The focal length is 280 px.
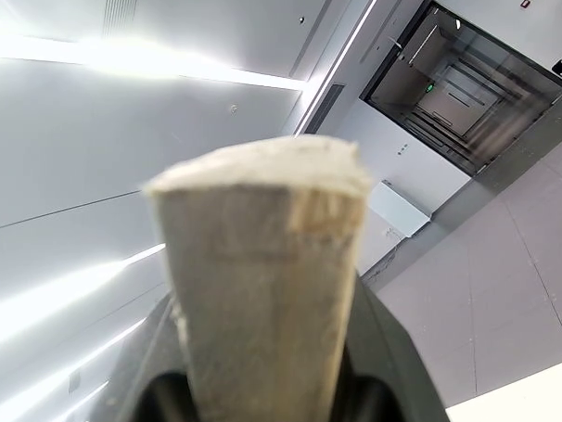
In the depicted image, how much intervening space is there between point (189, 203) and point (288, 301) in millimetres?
29

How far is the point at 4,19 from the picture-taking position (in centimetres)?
117.7

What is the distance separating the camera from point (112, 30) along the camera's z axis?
5.146 feet

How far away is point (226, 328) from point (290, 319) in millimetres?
14

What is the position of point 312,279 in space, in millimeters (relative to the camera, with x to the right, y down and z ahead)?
(6, 14, 57)

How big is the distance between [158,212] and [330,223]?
35 millimetres

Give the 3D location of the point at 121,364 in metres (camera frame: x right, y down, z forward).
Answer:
(-0.034, 0.033, 0.058)

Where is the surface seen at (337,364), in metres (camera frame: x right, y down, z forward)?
(0.012, 0.033, 0.059)

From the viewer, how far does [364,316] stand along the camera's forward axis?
0.216 ft

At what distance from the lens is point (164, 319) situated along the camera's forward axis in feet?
0.215

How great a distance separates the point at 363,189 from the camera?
2.34 inches

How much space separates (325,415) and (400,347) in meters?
0.022

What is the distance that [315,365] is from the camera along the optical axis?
0.058 m

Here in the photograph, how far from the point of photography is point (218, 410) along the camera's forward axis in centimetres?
5.8

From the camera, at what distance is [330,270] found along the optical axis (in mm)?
58

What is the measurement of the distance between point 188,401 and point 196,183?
47 millimetres

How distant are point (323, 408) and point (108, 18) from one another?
2.021m

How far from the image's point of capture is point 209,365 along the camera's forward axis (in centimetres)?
5.8
